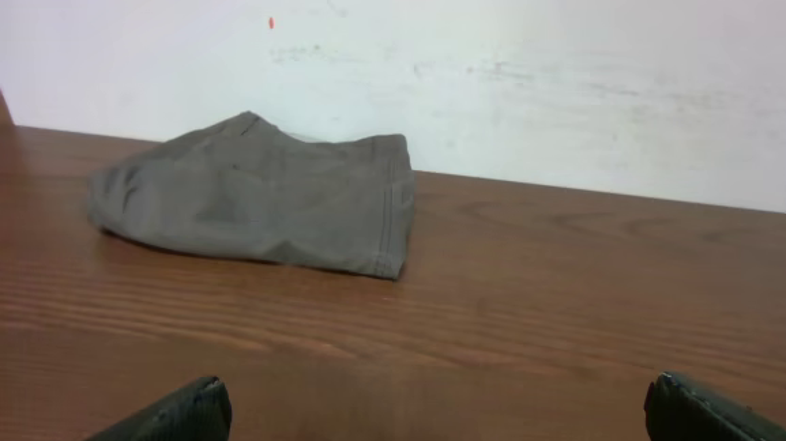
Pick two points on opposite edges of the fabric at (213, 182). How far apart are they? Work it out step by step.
True size ≈ 28.7 cm
Opposite edges: (105, 169), (413, 207)
Size in the image = √((413 - 105)² + (207 - 169)²) = 310 px
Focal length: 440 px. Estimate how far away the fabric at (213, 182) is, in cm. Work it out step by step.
Depth = focal length · true size / size in the image = 440 · 28.7 / 310 = 40.7 cm
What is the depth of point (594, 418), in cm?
29.6
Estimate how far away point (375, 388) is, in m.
0.295
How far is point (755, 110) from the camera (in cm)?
56.1
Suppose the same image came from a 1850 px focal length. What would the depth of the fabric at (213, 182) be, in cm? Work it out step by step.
Depth = focal length · true size / size in the image = 1850 · 28.7 / 310 = 171.3 cm
